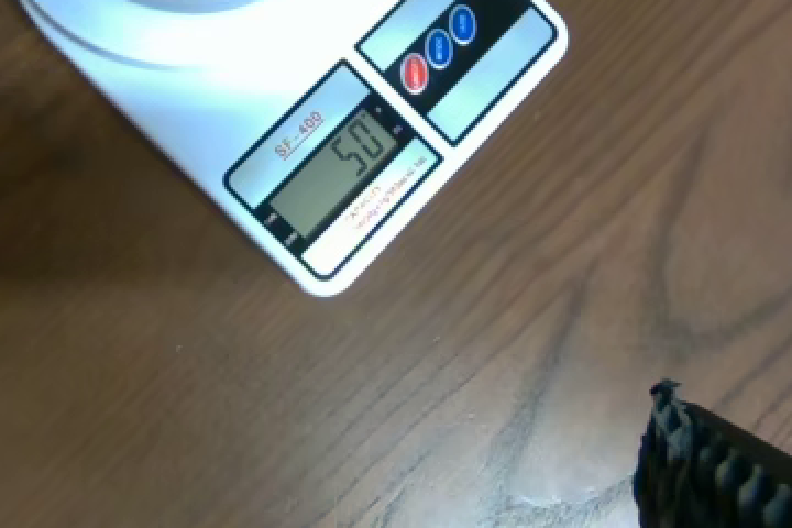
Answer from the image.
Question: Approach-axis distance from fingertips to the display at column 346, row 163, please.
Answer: 176 millimetres.

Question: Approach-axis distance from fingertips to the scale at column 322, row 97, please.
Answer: 189 millimetres.

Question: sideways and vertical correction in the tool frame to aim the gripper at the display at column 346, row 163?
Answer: Right: 16 millimetres, then down: 39 millimetres.

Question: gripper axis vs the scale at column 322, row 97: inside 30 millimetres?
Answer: Yes.

